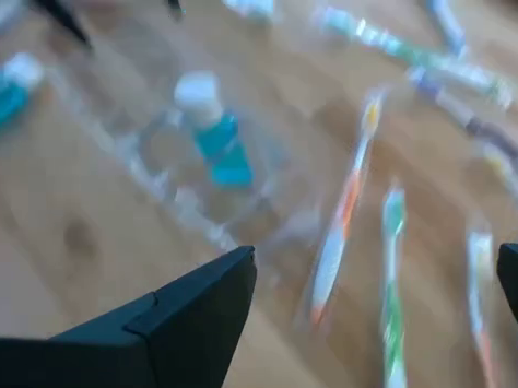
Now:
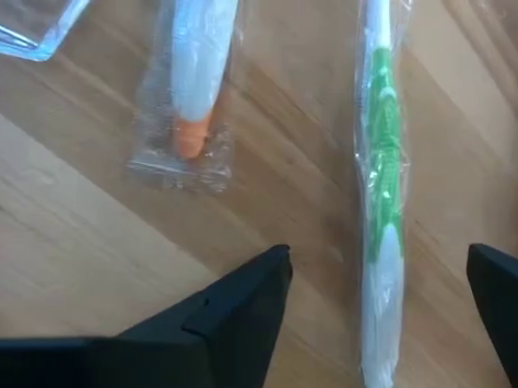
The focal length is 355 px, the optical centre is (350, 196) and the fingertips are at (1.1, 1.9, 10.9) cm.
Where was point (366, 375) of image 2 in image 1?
out of view
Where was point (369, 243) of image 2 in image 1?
[387, 368]
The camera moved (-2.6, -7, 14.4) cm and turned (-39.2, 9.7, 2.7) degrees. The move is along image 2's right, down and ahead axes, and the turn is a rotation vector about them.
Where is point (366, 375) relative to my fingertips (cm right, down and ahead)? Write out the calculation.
Same point in image 1: out of view, so can't triangulate
Estimated depth ~ 10.0 cm
Right of the camera = (x - centre x) * depth / focal length = (366 - 350) * 10.0 / 355 = 0.5 cm
Down from the camera = (y - centre y) * depth / focal length = (375 - 196) * 10.0 / 355 = 5.0 cm
From the fingertips = (right, down, depth) - fingertips = (0.5, 5.0, 10.0) - (1.1, 1.9, 10.9) = (-0.6, 3.1, -0.9) cm
Would closing now pinch that exact spot? no
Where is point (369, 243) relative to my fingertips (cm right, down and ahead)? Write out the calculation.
Same point in image 1: (387, 368)
Lens distortion: small
With the camera's turn undone = (387, 368) rotated by (39.2, -9.7, -2.7) degrees = (326, 111)
Shift in y = 111 - 243 = -132 px
Pixels from centre = 111 - 196 = -85 px
Depth = (focal length * move down - pixels from centre * move ahead) / shift = (355 * (-7) - (-85) * 14.4) / (-132) = (-2485 - (-1224)) / (-132) = -1261 / (-132) = 9.6 cm
Right of the camera = (x - centre x) * depth / focal length = (369 - 350) * 9.6 / 355 = 0.5 cm
Down from the camera = (y - centre y) * depth / focal length = (243 - 196) * 9.6 / 355 = 1.3 cm
From the fingertips = (right, down, depth) - fingertips = (0.5, 1.3, 9.6) - (1.1, 1.9, 10.9) = (-0.6, -0.6, -1.3) cm
Would closing now pinch that exact spot? maybe
